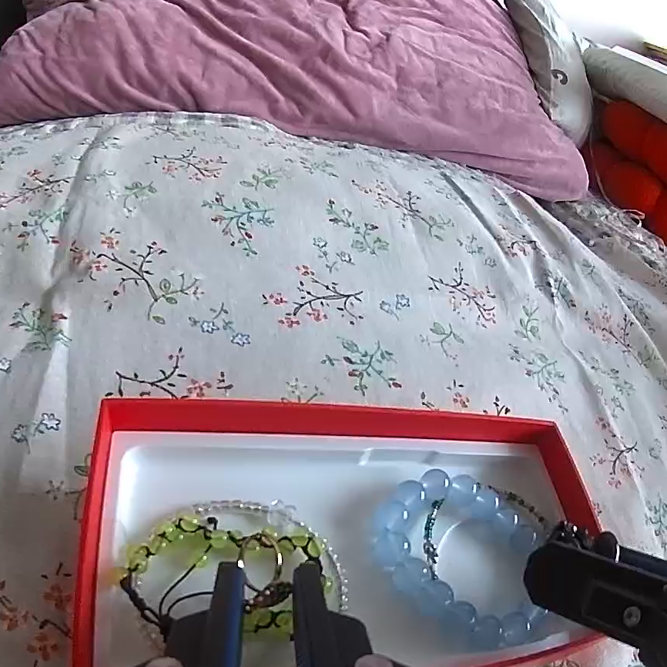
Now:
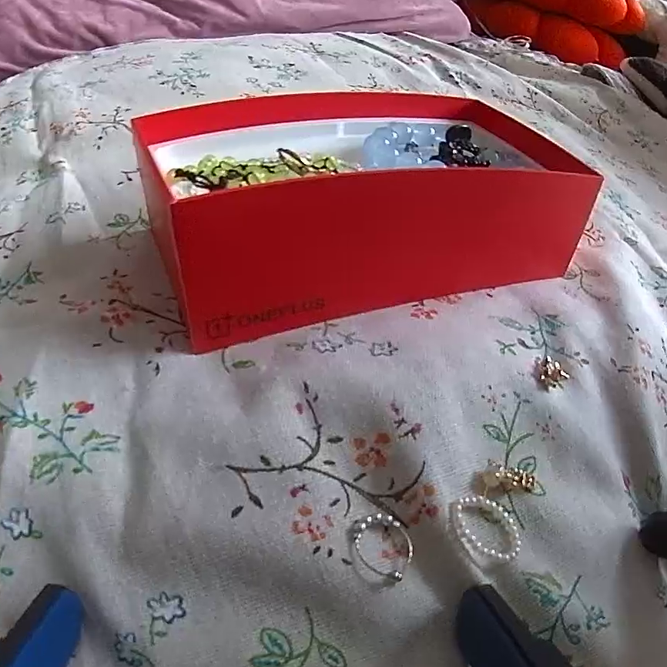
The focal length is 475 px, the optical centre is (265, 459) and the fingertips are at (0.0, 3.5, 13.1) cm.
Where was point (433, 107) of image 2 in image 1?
[494, 429]
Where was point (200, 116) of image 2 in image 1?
[193, 409]
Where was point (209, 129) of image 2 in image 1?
[202, 427]
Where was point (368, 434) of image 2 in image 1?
out of view
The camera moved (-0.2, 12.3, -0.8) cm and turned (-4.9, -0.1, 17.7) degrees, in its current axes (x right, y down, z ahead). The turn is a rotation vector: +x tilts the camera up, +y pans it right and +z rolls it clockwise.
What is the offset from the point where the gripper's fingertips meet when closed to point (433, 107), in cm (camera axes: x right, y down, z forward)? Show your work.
Match in image 1: (494, 429)
Lens distortion: too large to triangulate
Depth by eye ≈ 17.9 cm
Right of the camera ≈ 8.5 cm
Down from the camera ≈ -17.7 cm
Offset = (right, down, depth) − fingertips = (8.5, -17.7, 17.9) − (0.0, 3.5, 13.1) = (8.5, -21.2, 4.8) cm
Between the fingers? no
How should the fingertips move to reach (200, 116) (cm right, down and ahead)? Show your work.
Match in image 1: (193, 409)
Lens distortion: too large to triangulate
Depth by eye ≈ 15.9 cm
Right of the camera ≈ -2.7 cm
Down from the camera ≈ -14.3 cm
Offset = (right, down, depth) − fingertips = (-2.7, -14.3, 15.9) − (0.0, 3.5, 13.1) = (-2.7, -17.8, 2.8) cm
Between the fingers? no
